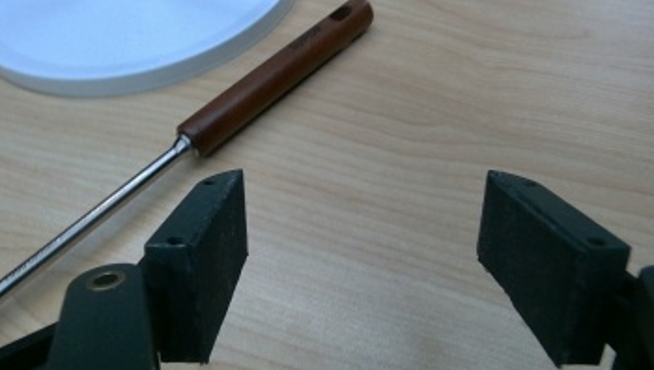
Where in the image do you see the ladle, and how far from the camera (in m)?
(251, 96), 0.185 m

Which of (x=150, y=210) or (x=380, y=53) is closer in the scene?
(x=150, y=210)

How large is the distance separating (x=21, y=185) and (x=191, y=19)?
0.391 feet

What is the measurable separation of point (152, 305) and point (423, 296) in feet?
0.348

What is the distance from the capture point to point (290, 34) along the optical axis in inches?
9.02

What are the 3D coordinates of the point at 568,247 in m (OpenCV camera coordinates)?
(0.042, 0.011, 0.070)

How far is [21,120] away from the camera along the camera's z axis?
0.203 meters

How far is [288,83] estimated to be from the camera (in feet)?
0.640

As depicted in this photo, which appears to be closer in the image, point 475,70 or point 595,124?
point 595,124

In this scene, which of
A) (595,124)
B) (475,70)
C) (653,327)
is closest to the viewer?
(653,327)

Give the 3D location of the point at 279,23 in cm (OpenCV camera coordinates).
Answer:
(-2.8, -9.5, 23.5)

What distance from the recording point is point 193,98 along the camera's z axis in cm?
20.6

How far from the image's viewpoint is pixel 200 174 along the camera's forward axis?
0.592ft

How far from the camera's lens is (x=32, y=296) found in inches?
6.06

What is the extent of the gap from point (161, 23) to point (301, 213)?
142mm

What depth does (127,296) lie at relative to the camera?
0.062 m

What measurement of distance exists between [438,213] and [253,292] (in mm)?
79

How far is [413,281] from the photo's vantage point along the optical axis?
15.1cm
